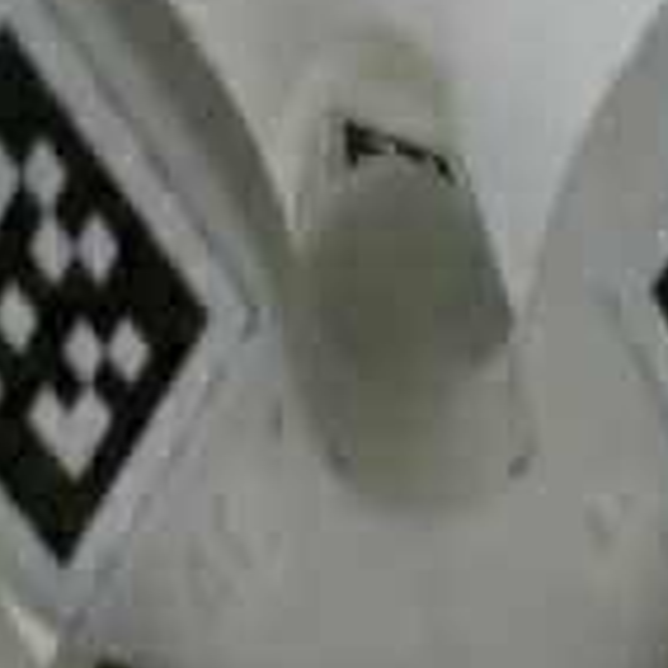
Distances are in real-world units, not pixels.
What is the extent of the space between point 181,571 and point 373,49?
107 mm

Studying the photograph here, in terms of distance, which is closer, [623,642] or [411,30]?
[623,642]

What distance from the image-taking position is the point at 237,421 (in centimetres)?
6.2

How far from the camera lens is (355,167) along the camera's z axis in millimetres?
119

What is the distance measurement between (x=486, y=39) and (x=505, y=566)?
0.366 feet

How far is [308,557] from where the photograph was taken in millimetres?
66

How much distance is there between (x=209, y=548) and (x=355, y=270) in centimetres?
4.1

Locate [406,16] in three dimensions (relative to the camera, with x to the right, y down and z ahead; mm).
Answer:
(16, -40, 163)

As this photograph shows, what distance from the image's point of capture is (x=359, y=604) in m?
0.068

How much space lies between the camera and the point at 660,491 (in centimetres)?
6.4

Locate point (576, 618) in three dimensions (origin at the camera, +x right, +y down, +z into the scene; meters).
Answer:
(0.022, 0.015, 0.069)

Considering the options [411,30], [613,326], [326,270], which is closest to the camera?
[613,326]

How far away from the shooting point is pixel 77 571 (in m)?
0.066

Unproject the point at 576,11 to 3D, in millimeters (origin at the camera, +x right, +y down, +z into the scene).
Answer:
(55, -41, 164)

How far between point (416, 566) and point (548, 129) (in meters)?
0.119

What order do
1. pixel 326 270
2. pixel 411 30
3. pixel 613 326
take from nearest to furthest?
pixel 613 326
pixel 326 270
pixel 411 30

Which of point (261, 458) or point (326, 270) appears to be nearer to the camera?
point (261, 458)

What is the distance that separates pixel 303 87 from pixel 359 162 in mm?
47

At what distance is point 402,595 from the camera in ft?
0.222

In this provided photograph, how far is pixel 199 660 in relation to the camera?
0.069 metres

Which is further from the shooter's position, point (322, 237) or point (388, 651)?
point (322, 237)

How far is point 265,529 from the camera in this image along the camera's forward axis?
0.215 ft
